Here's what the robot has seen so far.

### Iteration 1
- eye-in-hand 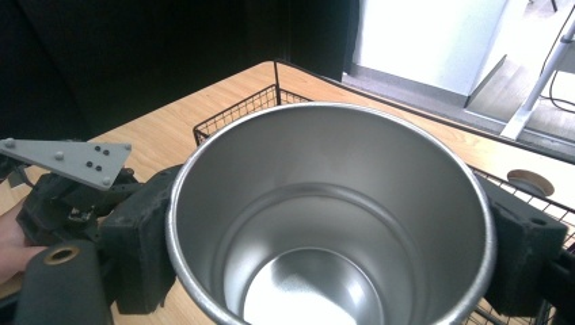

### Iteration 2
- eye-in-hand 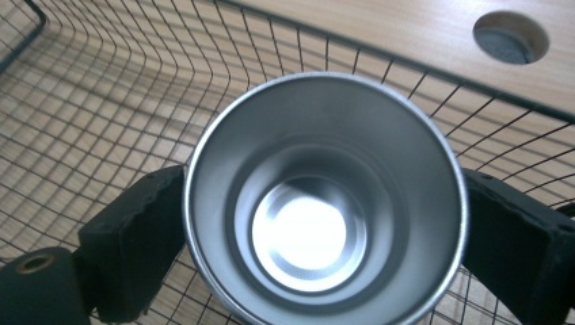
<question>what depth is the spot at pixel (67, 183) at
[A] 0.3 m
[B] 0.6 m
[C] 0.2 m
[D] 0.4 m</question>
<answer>[C]</answer>
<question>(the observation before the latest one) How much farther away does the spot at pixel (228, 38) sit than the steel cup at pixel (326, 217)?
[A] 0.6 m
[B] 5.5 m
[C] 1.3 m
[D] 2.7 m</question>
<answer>[C]</answer>
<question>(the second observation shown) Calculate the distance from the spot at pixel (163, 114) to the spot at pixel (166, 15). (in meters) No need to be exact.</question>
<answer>0.1 m</answer>
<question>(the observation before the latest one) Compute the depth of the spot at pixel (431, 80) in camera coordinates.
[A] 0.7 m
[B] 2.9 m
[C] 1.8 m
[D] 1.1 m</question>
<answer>[C]</answer>
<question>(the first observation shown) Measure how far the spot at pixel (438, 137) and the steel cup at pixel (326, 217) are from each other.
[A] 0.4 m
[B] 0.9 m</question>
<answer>[A]</answer>
